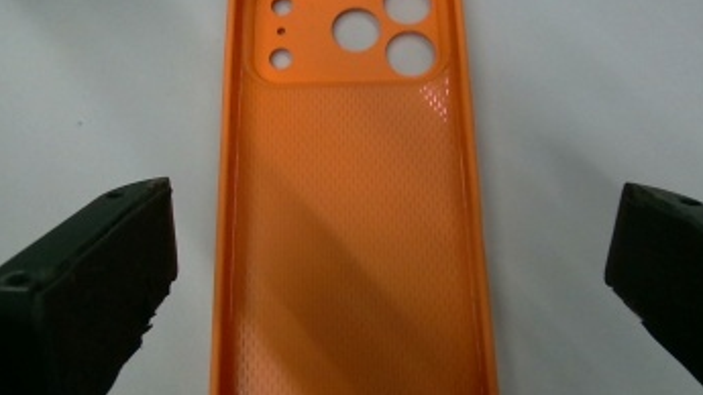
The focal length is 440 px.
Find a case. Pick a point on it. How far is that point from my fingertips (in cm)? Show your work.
Where the fingertips would meet: pixel (381, 192), depth ≈ 11.2 cm
Case: pixel (353, 198), depth ≈ 13.4 cm
Ahead = object depth - fingertip depth = 13.4 - 11.2 = 2.2 cm
Right of the fingertips ≈ -0.7 cm
Down from the fingertips ≈ 0.3 cm
Total distance = sqrt(ahead^2 + right^2 + down^2) = sqrt(2.2^2 + (-0.7)^2 + 0.3^2) = 2.3 cm
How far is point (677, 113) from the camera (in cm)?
13.8
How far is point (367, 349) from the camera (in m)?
0.123
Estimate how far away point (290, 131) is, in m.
0.141
